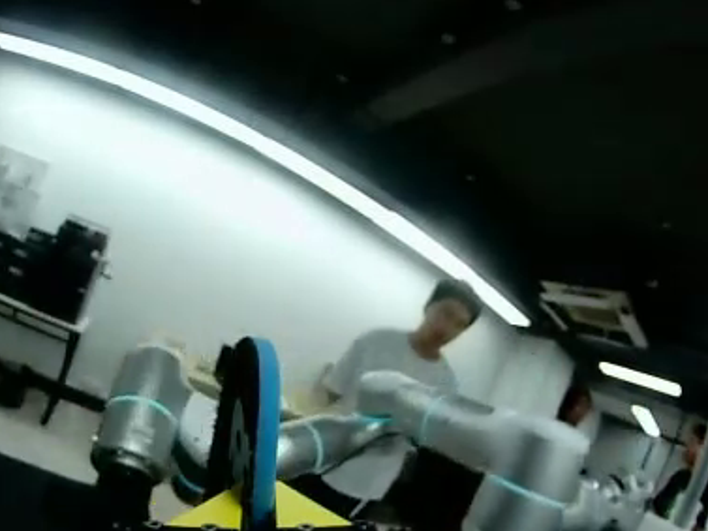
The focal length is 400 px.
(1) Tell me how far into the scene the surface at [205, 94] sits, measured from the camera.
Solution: From where the picture was taken, the surface at [205, 94] is about 97.2 inches away.
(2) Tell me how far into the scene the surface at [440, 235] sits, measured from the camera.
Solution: From where the picture was taken, the surface at [440, 235] is about 143.6 inches away.
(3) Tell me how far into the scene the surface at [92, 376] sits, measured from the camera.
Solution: From where the picture was taken, the surface at [92, 376] is about 97.6 inches away.
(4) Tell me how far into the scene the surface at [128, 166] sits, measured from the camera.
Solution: From where the picture was taken, the surface at [128, 166] is about 103.8 inches away.
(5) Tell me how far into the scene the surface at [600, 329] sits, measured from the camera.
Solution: From where the picture was taken, the surface at [600, 329] is about 149.1 inches away.
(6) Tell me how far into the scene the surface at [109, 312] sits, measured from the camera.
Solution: From where the picture was taken, the surface at [109, 312] is about 100.6 inches away.
